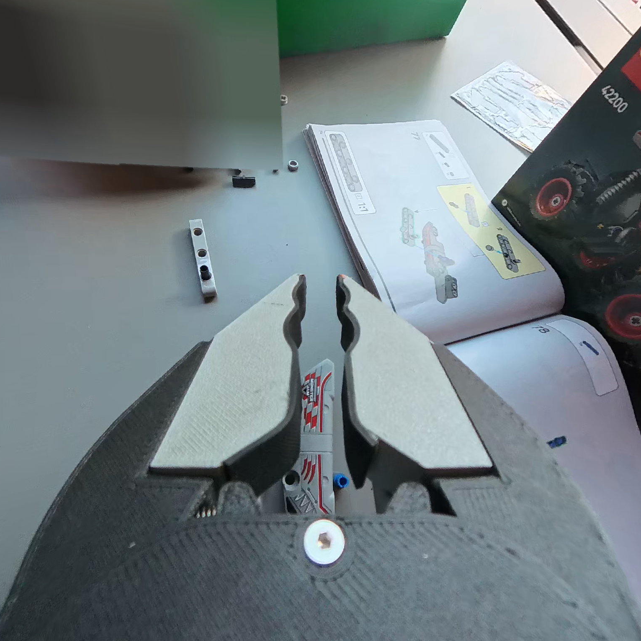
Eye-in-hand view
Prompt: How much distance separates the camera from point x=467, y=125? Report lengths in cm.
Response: approximately 29.9 centimeters

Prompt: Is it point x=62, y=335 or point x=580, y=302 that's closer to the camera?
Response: point x=62, y=335

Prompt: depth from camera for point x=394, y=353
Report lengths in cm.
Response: approximately 9.2 centimeters

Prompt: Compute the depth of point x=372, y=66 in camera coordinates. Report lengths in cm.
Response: approximately 31.3 centimeters

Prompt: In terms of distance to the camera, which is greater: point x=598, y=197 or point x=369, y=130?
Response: point x=369, y=130

